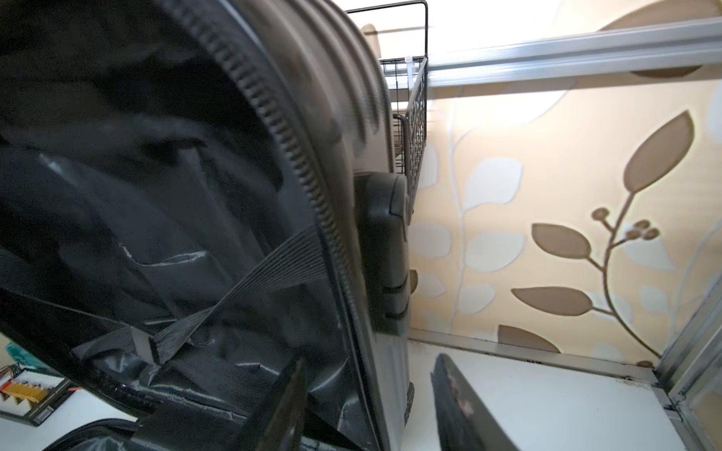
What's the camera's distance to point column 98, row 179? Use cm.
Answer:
Roughly 19.6cm.
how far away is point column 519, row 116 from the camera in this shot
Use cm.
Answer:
Roughly 30.8cm.
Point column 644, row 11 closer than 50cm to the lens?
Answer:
Yes.
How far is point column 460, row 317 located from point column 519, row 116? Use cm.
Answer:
Roughly 32.1cm.
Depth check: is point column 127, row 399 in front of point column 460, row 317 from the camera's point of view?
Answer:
Yes.
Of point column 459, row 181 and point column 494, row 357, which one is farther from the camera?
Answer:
Point column 494, row 357.
